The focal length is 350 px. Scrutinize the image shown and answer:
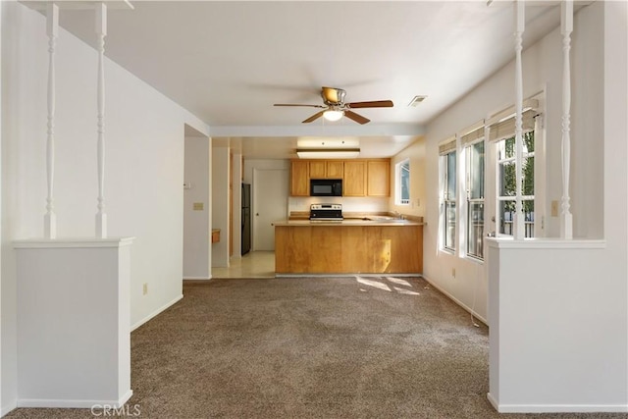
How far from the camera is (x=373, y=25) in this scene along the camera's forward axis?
2.34 meters

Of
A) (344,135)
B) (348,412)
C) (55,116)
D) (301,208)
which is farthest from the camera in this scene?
(301,208)

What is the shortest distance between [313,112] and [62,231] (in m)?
3.02

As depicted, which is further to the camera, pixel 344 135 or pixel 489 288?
pixel 344 135

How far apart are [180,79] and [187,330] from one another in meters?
2.34

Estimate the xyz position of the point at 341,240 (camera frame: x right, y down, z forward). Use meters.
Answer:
(0.44, 0.50, 5.57)

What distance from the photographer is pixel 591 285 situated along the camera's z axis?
192 cm

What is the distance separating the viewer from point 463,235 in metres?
3.97

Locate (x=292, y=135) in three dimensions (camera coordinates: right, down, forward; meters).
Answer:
(-0.32, -1.11, 5.27)

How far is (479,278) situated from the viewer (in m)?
3.50

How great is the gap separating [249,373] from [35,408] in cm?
118

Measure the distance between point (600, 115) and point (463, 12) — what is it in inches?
39.0

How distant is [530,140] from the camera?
2818 millimetres

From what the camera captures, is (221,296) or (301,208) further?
(301,208)

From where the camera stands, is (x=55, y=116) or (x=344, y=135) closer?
(x=55, y=116)

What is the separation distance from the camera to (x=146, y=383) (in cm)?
223

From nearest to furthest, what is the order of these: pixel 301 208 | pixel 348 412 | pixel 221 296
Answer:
pixel 348 412 → pixel 221 296 → pixel 301 208

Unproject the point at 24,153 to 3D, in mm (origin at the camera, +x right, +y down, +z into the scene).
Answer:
(-1666, -321, 2018)

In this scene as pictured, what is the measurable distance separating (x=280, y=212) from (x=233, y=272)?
262cm

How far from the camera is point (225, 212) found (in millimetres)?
6379

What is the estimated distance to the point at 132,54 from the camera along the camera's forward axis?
279 cm

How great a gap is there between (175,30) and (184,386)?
2.34m

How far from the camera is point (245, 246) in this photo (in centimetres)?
799
